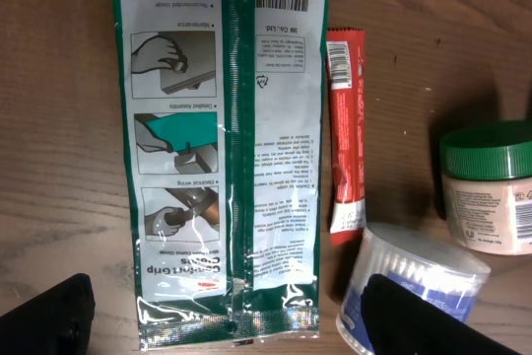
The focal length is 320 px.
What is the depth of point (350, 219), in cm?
24.3
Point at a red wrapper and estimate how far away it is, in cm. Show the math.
Pixel: (346, 40)
Opposite edges: (345, 30), (349, 239)
Apparent span = sqrt((349 - 345)^2 + (239 - 30)^2) = 209 px
True span ≈ 15.4 cm
Depth = focal length * true span / apparent span = 320 * 15.4 / 209 = 23.6 cm
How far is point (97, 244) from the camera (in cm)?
22.3
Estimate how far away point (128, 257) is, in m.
0.23
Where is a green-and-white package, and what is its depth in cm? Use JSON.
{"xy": [223, 57], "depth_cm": 19.4}
